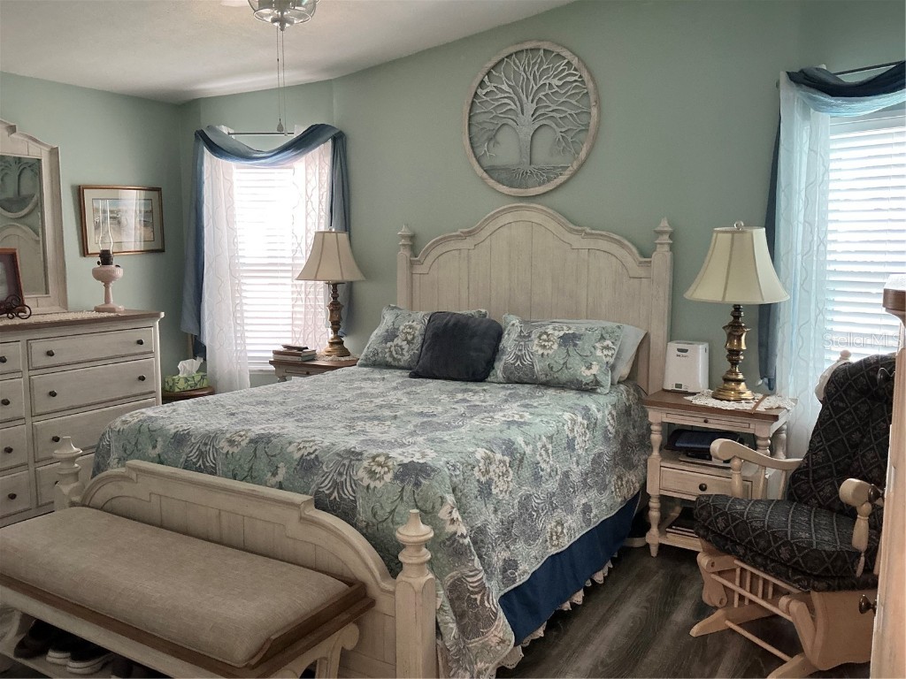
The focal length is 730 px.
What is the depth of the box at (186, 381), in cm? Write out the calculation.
Endpoints: (163, 385), (208, 379)
Physical span ≈ 29.9 cm
Span in pixels = sqrt((208 - 163)^2 + (385 - 379)^2) = 45 px
Distance = focal length * physical span / span in pixels = 730 * 29.9 / 45 = 485.0 cm
